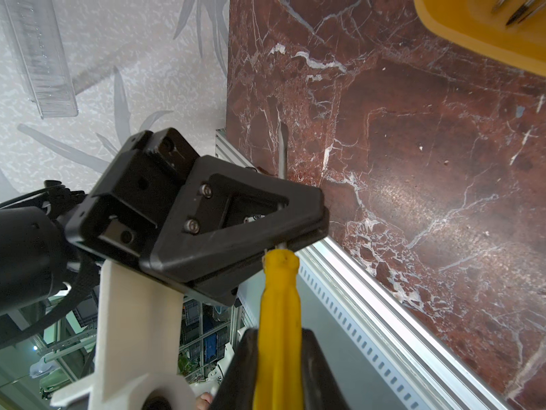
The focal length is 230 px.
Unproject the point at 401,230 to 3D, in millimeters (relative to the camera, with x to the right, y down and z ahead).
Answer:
(163, 30, 290)

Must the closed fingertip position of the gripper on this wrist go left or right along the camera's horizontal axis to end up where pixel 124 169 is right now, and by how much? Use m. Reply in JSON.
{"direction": "left", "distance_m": 0.076}

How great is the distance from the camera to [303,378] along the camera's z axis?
0.074 meters

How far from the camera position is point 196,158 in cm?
14.1

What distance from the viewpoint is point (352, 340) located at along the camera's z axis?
0.396m

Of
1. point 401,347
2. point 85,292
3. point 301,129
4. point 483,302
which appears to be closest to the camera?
point 85,292

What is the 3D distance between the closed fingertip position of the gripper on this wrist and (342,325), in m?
0.369

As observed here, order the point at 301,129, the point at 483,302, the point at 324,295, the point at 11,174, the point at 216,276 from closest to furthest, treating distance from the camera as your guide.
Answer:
the point at 216,276
the point at 483,302
the point at 301,129
the point at 324,295
the point at 11,174

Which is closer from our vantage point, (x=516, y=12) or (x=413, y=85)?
(x=516, y=12)

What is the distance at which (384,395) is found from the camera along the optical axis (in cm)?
35.7

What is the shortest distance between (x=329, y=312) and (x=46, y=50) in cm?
66.7

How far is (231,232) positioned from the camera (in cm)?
10.8

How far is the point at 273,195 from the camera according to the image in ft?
0.384

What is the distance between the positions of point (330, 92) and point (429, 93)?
0.450 feet

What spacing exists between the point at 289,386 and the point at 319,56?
382 mm

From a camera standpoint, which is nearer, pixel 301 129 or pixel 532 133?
pixel 532 133

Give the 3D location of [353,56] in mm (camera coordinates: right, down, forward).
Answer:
(105, -181, 300)

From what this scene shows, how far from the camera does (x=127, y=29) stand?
1.672ft

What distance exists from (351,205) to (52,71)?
568 mm

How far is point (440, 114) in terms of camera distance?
0.765 feet

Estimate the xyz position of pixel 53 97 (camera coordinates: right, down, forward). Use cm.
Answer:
(-40.7, -18.6, 43.4)

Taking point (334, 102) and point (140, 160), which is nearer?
point (140, 160)

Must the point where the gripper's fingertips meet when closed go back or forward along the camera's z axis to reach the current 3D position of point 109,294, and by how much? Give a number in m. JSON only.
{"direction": "forward", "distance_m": 0.023}

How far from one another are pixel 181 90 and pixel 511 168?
2.212 feet

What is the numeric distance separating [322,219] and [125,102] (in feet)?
2.160

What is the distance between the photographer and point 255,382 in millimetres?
72

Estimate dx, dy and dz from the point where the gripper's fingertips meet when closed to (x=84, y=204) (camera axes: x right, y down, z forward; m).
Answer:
(-0.091, -0.052, 0.015)
